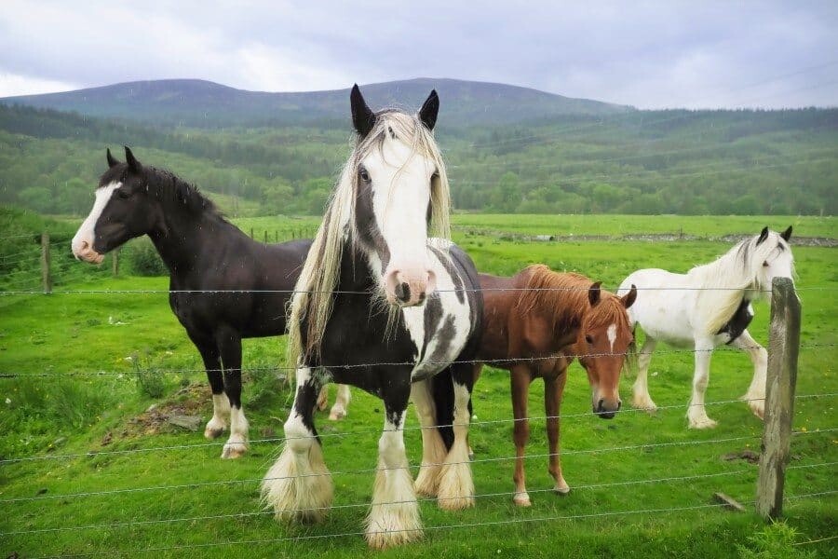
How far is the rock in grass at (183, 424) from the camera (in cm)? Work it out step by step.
Opposite edges: (167, 418), (200, 424)
Physical span ≈ 38.2 cm
Apparent span = √((200 - 167)² + (424 - 418)²) = 34 px
Focal length ≈ 520 px
Distance from the camera = focal length × physical span / apparent span = 520 × 38.2 / 34 = 584.2 cm
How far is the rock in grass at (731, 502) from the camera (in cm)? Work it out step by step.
Opposite edges: (713, 494), (745, 511)
Physical span ≈ 30.7 cm
Apparent span = √((745 - 713)² + (511 - 494)²) = 36 px
Distance from the camera = focal length × physical span / apparent span = 520 × 30.7 / 36 = 443.4 cm
